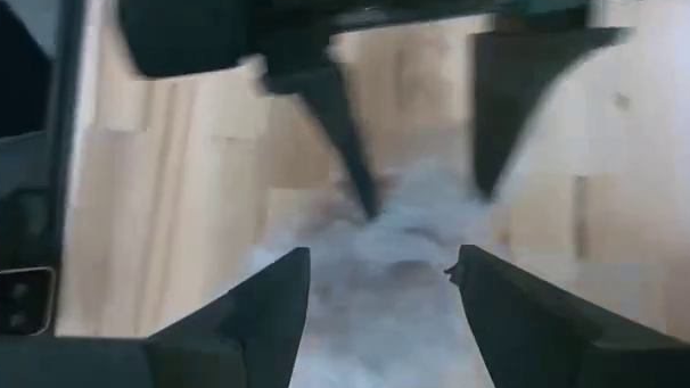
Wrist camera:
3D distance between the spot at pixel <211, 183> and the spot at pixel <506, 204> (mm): 212
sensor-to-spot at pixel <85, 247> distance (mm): 258
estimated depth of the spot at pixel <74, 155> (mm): 264
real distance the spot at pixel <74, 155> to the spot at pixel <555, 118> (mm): 352
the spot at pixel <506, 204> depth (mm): 264
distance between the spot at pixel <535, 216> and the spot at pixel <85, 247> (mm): 320
